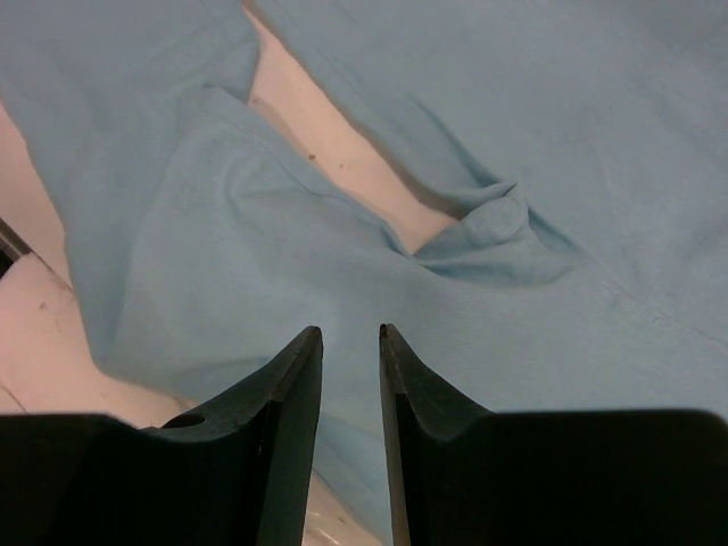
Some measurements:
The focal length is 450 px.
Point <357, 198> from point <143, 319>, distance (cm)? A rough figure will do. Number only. 18
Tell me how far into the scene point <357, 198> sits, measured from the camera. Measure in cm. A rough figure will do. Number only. 33
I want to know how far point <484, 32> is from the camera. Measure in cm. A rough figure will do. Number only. 33
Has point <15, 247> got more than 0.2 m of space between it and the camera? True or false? True
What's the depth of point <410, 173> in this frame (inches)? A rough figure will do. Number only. 13
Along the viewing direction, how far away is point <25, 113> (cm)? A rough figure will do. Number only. 39
